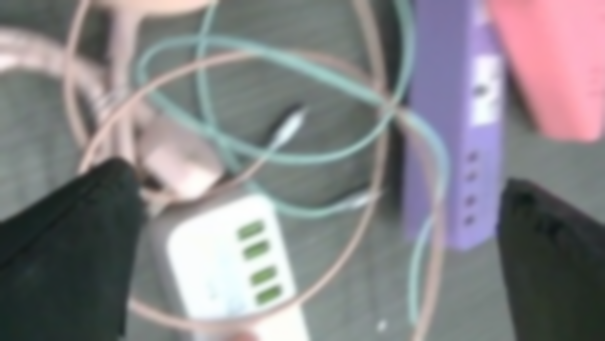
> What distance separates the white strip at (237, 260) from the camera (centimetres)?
31.8
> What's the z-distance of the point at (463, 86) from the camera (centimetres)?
34.2
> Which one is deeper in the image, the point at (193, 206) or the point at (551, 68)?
point at (551, 68)
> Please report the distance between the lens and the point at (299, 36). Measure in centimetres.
34.7
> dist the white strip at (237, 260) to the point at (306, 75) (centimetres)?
9.6
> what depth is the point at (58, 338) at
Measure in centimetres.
10.6
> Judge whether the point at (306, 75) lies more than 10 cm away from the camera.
Yes
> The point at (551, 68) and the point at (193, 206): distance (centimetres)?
19.1
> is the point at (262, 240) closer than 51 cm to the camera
Yes
